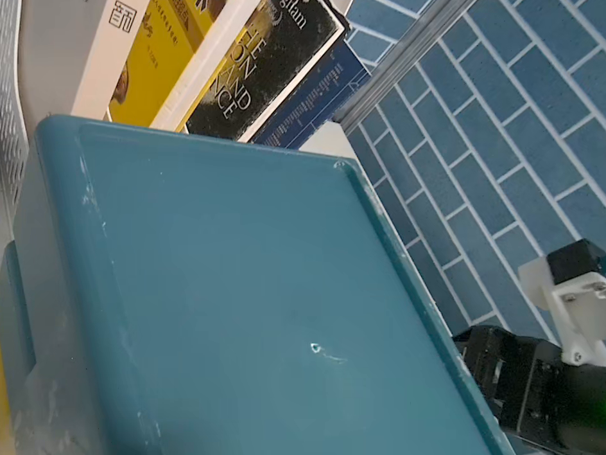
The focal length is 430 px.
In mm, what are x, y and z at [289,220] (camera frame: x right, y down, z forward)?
(-8, -2, 211)

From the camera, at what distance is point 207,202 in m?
0.181

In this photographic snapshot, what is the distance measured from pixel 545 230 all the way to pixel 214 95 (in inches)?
19.83

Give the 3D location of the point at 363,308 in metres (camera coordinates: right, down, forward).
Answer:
(0.025, 0.036, 0.212)

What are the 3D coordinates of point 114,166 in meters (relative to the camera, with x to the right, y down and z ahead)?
(-0.071, -0.023, 0.157)

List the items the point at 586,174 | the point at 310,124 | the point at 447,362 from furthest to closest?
the point at 586,174 → the point at 310,124 → the point at 447,362

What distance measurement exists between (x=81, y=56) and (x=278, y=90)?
0.219 metres

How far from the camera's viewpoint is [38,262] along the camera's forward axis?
0.144m

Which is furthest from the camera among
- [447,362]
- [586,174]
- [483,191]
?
[483,191]

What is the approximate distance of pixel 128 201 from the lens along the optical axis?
0.500 feet

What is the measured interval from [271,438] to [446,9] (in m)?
0.795

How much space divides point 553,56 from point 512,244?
9.23 inches

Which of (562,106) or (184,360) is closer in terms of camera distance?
(184,360)

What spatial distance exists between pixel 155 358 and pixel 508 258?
0.707 m

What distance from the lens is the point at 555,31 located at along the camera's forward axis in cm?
74.0

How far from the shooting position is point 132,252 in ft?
0.466

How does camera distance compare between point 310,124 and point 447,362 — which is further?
point 310,124

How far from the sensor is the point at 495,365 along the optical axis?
365 mm

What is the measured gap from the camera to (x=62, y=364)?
0.416 ft

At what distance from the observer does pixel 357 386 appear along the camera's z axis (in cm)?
18.2

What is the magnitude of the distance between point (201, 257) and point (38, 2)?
0.260 meters

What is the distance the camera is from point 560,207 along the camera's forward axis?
0.719 meters

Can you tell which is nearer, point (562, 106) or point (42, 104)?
point (42, 104)
